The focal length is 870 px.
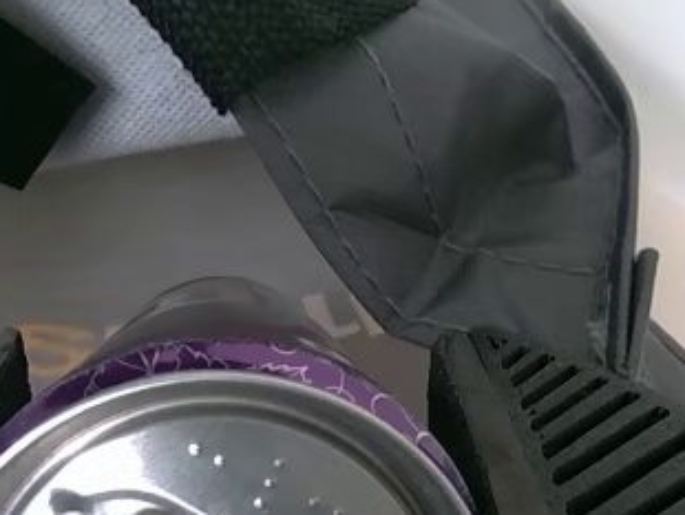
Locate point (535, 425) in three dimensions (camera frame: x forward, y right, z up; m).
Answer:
(0.097, 0.021, -0.019)

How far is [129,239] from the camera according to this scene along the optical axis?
42.7 cm

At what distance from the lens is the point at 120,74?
0.523ft

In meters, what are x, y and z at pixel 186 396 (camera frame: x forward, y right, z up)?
(0.084, -0.015, -0.014)

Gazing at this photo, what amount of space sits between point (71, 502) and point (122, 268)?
346 millimetres

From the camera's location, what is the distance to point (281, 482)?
83 mm

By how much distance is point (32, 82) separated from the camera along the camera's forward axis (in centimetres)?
13.9

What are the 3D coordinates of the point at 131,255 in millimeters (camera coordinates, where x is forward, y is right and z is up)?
(421, -103, 1)

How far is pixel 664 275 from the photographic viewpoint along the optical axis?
0.426 m

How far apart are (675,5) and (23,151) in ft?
1.098

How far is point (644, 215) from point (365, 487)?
40.0cm

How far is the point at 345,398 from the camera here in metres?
0.084

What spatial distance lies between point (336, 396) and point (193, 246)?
1.142 feet

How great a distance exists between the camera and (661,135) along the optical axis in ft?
1.442

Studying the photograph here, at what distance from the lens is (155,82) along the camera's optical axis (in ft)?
0.533

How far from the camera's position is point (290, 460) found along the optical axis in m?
0.083
